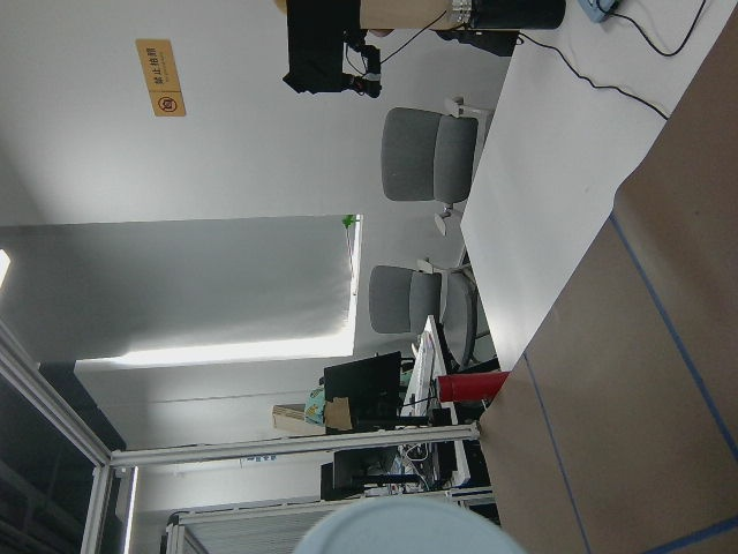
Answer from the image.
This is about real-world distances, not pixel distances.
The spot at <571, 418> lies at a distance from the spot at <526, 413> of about seven inches.
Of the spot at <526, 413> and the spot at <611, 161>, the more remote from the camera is the spot at <526, 413>.
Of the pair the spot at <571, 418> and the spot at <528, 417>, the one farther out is the spot at <528, 417>.
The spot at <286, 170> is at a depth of one hundred twenty-one inches.
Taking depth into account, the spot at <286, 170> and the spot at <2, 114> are fifty-six inches apart.
